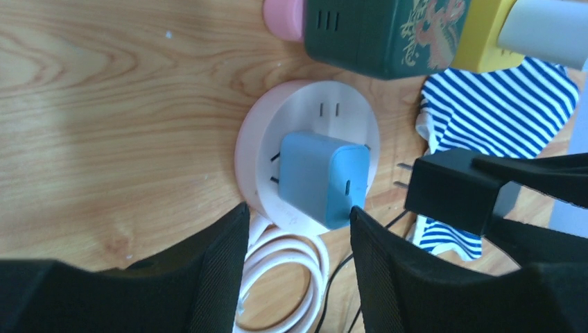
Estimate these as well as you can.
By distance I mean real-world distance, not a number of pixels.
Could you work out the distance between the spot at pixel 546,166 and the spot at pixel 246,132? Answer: 16 cm
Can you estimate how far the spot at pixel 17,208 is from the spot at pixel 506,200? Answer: 24 cm
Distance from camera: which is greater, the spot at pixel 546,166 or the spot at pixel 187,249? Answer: the spot at pixel 546,166
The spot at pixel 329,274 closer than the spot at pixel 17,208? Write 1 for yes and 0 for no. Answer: 0
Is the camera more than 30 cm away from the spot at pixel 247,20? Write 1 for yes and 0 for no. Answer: 0
